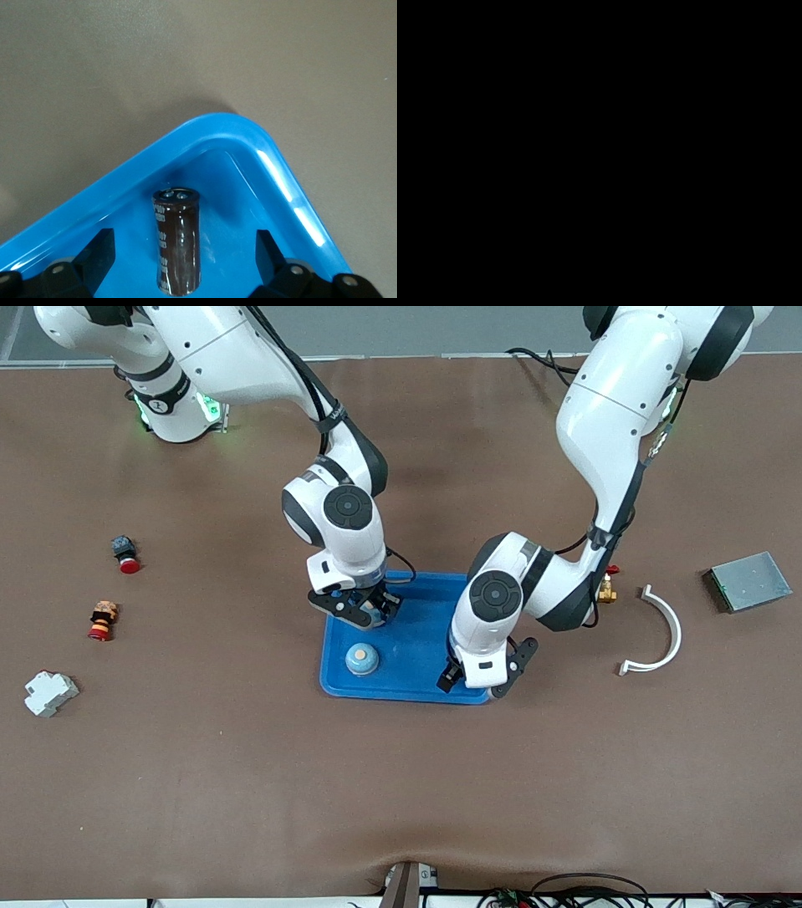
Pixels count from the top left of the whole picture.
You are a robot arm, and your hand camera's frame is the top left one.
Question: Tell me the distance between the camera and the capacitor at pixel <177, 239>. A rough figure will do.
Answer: 14 centimeters

